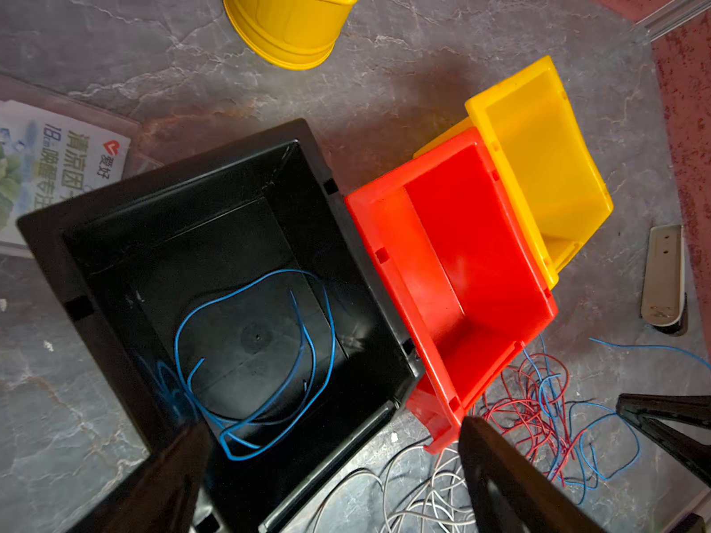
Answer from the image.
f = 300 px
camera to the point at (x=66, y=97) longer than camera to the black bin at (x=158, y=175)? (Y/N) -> Y
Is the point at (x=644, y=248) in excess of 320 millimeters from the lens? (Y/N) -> Y
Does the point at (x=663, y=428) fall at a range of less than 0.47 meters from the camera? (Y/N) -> Y
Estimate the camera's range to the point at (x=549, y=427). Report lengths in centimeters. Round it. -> ~34 centimeters
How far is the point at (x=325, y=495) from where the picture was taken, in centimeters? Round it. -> ~21 centimeters
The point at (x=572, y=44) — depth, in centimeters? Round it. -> ~45 centimeters
